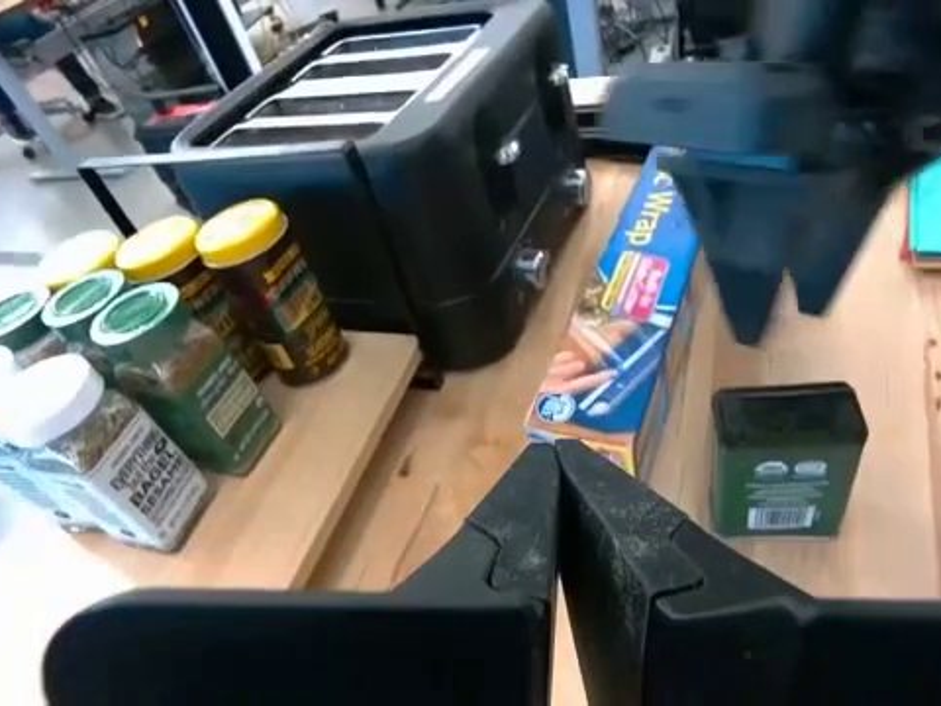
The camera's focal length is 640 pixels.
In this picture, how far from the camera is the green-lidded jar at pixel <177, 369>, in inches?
It's about 12.2 in away.
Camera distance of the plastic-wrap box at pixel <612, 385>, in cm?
Maybe 32.8 cm.
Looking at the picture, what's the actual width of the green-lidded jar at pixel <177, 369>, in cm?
That'd be about 4.7 cm.
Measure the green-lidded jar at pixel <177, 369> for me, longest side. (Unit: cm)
It measures roughly 11.4 cm.
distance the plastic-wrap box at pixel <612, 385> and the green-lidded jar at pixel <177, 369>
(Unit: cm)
Looks like 21.7 cm.
